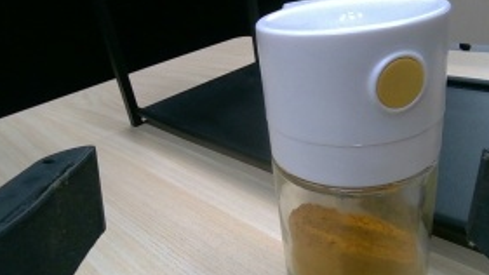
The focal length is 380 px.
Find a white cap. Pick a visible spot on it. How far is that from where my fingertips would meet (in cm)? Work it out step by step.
Where the fingertips would meet: at (277, 161), depth: about 11.2 cm
White cap: at (355, 49), depth: about 9.4 cm
Forward = object depth - fingertip depth = 9.4 - 11.2 = -1.8 cm
Right of the fingertips: about 1.8 cm
Down from the fingertips: about -2.9 cm
Distance = sqrt(forward^2 + right^2 + down^2) = sqrt((-1.8)^2 + 1.8^2 + (-2.9)^2) = 3.9 cm
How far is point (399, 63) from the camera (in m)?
0.094
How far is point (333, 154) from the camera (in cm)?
10.9
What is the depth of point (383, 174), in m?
0.110
